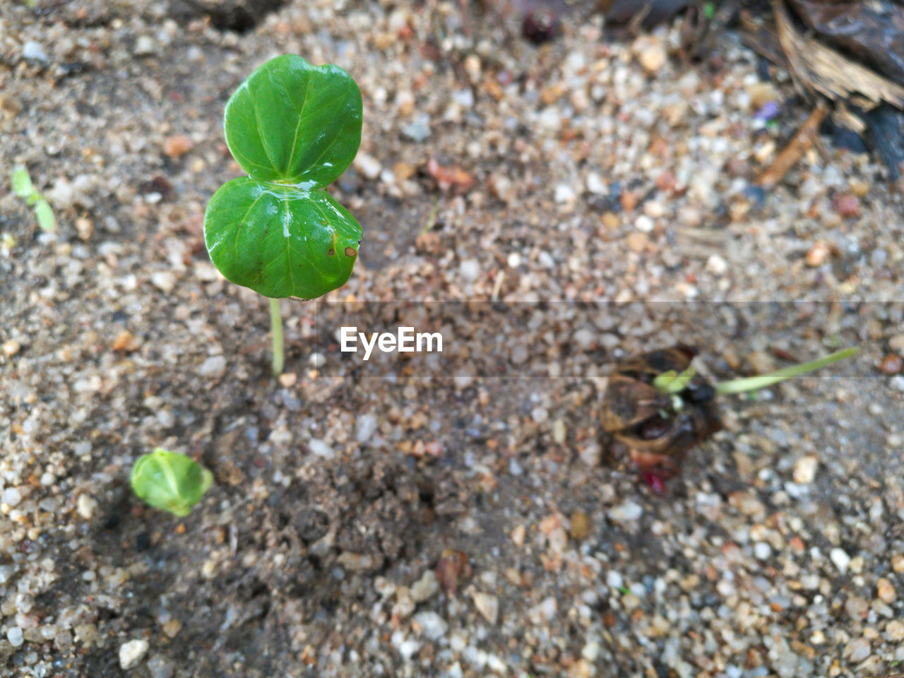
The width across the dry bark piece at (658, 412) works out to 0.02 m.
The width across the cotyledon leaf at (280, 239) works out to 0.02 m.
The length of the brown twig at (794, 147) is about 0.02 m.
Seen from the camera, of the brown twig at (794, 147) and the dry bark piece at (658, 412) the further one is the brown twig.
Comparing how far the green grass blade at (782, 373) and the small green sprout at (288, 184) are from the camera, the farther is the green grass blade.
